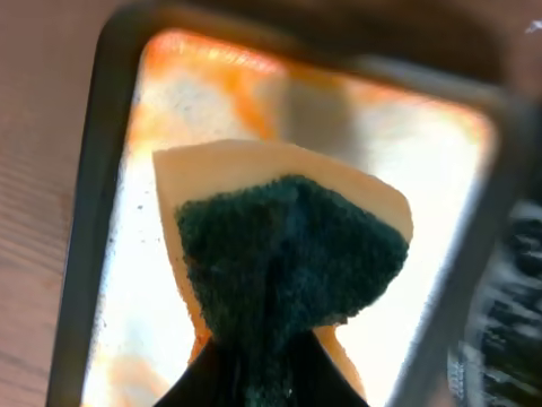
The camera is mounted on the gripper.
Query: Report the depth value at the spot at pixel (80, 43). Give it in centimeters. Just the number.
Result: 19.1
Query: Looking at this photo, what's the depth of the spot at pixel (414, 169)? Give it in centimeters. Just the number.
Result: 18.0
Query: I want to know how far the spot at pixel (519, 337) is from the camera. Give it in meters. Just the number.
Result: 0.202
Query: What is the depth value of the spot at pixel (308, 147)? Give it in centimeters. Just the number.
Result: 18.2
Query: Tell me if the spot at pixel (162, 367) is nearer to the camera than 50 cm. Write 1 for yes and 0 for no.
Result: 1
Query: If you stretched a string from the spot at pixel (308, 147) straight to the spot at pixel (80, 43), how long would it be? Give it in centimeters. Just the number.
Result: 13.3
